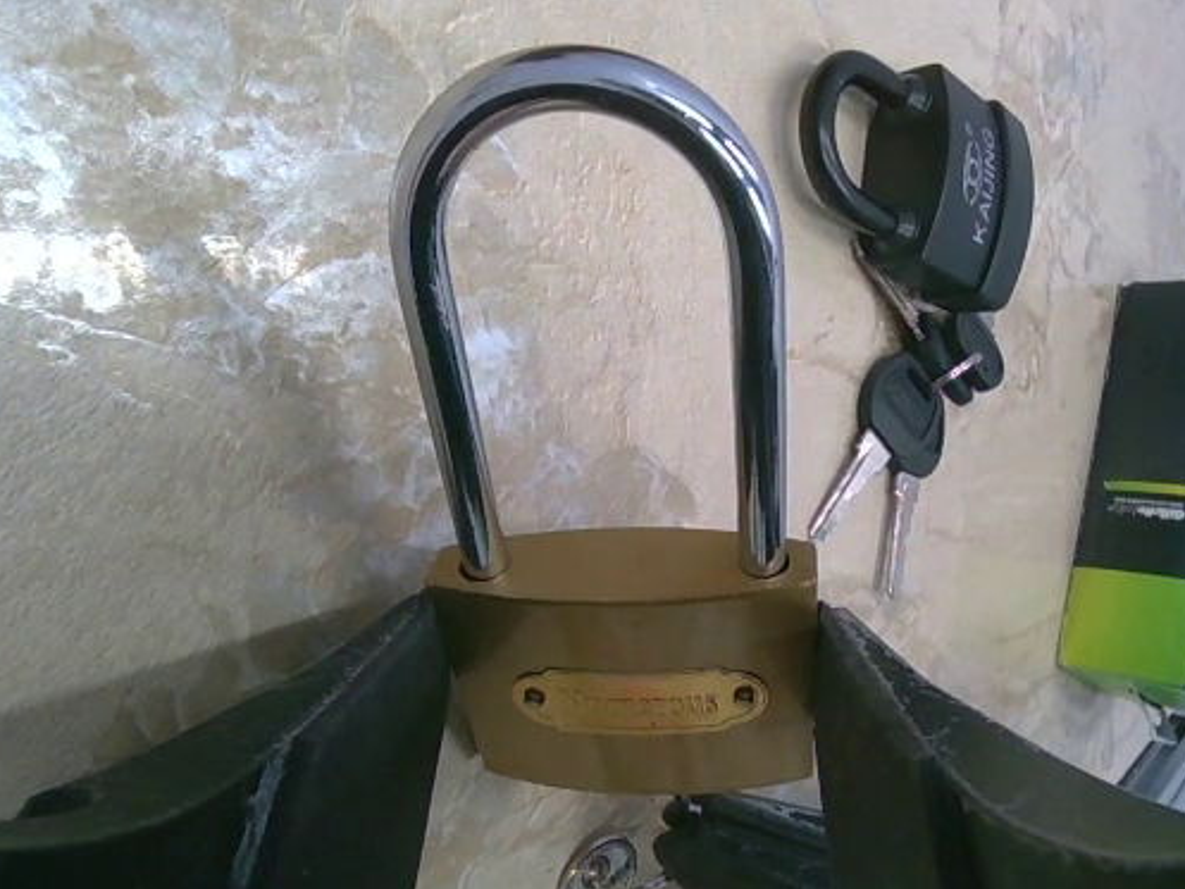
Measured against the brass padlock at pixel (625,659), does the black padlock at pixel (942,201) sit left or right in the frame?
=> right
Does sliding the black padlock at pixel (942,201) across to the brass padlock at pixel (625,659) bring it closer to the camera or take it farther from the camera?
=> closer
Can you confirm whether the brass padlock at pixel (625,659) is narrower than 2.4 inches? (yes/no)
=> yes
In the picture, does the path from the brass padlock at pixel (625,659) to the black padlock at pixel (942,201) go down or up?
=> up
